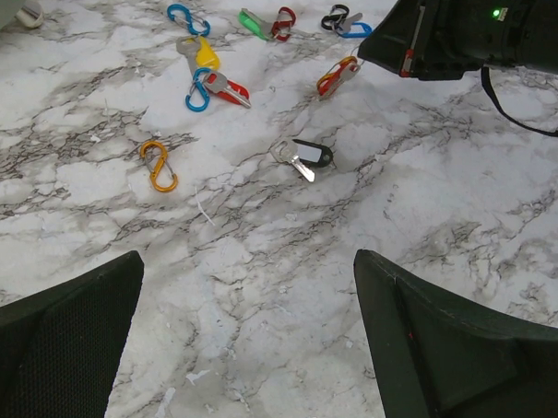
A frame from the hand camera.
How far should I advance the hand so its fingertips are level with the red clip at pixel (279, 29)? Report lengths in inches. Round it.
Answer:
14 inches.
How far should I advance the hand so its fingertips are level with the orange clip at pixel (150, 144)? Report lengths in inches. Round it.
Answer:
7 inches.
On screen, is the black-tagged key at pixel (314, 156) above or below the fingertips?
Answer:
In the shot, the black-tagged key at pixel (314, 156) is above the fingertips.
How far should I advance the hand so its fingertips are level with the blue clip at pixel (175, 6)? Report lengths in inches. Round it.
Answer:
14 inches.
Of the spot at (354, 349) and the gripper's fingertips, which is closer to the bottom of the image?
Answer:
The spot at (354, 349) is nearer the bottom of the image than the gripper's fingertips.
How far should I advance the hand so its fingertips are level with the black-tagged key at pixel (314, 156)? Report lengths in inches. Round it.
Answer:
7 inches.
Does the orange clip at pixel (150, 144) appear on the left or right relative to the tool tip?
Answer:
Left, no doubt.
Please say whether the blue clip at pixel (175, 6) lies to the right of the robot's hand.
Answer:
no
